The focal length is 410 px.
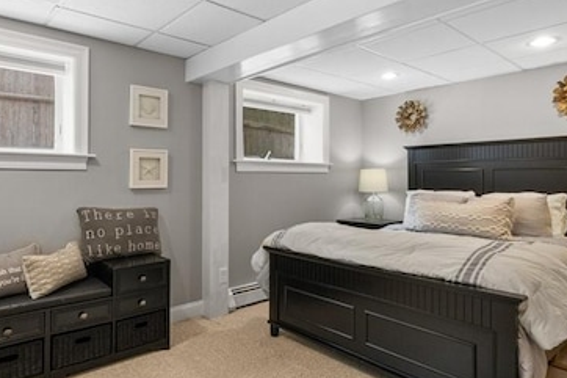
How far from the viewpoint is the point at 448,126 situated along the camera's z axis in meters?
4.67

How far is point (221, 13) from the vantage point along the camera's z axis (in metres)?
2.68

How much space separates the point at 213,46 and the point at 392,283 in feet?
7.43

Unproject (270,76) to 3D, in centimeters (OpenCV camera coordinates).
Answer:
(-16, -122, 436)

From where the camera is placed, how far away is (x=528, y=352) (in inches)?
79.9

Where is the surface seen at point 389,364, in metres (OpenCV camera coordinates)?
(0.62, 1.05, 2.54)

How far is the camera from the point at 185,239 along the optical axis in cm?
367

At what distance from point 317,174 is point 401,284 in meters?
2.66

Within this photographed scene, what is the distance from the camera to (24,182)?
2752 mm

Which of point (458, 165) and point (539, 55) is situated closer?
point (539, 55)

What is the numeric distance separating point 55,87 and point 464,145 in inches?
153

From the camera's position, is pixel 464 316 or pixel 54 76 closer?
pixel 464 316

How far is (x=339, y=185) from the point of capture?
5.27 meters

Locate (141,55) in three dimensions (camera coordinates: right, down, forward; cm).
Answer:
(-120, -112, 333)

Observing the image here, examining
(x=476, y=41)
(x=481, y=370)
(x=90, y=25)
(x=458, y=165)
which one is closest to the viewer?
(x=481, y=370)

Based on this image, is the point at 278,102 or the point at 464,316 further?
the point at 278,102

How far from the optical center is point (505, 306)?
2046 mm

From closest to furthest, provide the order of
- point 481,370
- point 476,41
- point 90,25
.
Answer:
point 481,370
point 90,25
point 476,41

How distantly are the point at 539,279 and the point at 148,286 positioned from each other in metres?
2.38

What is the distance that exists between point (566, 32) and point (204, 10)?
104 inches

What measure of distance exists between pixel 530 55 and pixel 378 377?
297 cm

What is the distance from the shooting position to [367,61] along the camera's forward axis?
3.85m

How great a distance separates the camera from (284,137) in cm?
490
